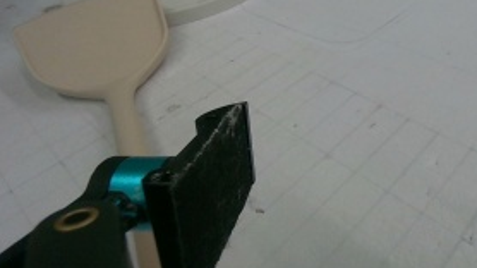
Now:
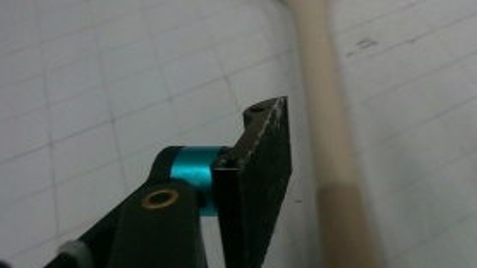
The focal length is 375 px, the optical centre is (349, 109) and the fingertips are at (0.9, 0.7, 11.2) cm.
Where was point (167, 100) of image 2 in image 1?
[8, 192]
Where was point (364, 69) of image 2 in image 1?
[171, 124]
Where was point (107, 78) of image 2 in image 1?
out of view
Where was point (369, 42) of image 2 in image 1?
[175, 106]
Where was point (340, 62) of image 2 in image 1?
[153, 125]
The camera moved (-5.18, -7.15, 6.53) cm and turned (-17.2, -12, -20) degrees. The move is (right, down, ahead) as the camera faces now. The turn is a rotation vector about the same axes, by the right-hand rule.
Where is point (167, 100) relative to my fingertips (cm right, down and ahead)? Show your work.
In image 1: (8, 192)
Lens distortion: small
With the camera's turn undone = (8, 192) rotated by (17.2, 12, 20) degrees = (135, -18)
Parallax in y = -18 - 100 = -118 px
Pixels from centre = -18 - 109 = -127 px
Depth = (focal length × move down - pixels from centre × move ahead) / parallax = (375 × (-7.15) - (-127) × 6.53) / (-118) = (-2681.25 - (-829.31)) / (-118) = -1851.94 / (-118) = 15.7 cm
Right of the camera = (x - centre x) × depth / focal length = (167 - 349) × 15.7 / 375 = -7.6 cm
Down from the camera = (y - centre y) × depth / focal length = (100 - 109) × 15.7 / 375 = -0.4 cm
Offset = (right, down, depth) - fingertips = (-7.6, -0.4, 15.7) - (0.9, 0.7, 11.2) = (-8.5, -1.1, 4.5) cm
Between the fingers? no
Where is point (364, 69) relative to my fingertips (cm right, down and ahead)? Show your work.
In image 1: (171, 124)
Lens distortion: small
With the camera's turn undone = (171, 124) rotated by (17.2, 12, 20) degrees = (277, -34)
Parallax in y = -34 - 69 = -103 px
Pixels from centre = -34 - 109 = -143 px
Depth = (focal length × move down - pixels from centre × move ahead) / parallax = (375 × (-7.15) - (-143) × 6.53) / (-103) = (-2681.25 - (-933.79)) / (-103) = -1747.46 / (-103) = 17.0 cm
Right of the camera = (x - centre x) × depth / focal length = (364 - 349) × 17.0 / 375 = 0.7 cm
Down from the camera = (y - centre y) × depth / focal length = (69 - 109) × 17.0 / 375 = -1.8 cm
Offset = (right, down, depth) - fingertips = (0.7, -1.8, 17.0) - (0.9, 0.7, 11.2) = (-0.2, -2.5, 5.8) cm
Between the fingers? no
